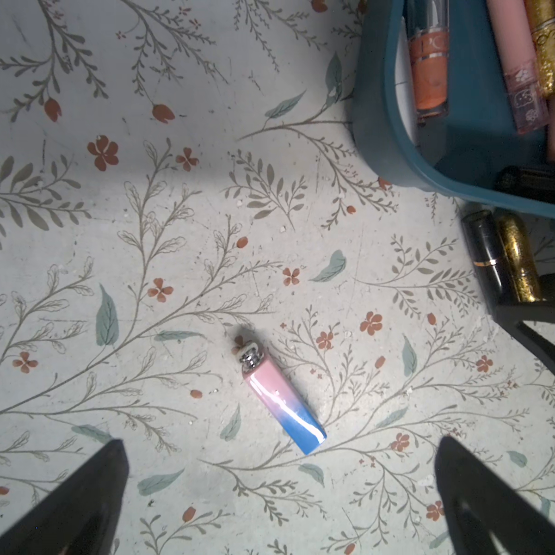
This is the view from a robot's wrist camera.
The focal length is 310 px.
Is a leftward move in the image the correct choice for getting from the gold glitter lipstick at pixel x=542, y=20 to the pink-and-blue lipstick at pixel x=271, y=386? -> Yes.
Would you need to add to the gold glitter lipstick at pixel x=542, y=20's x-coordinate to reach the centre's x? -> No.
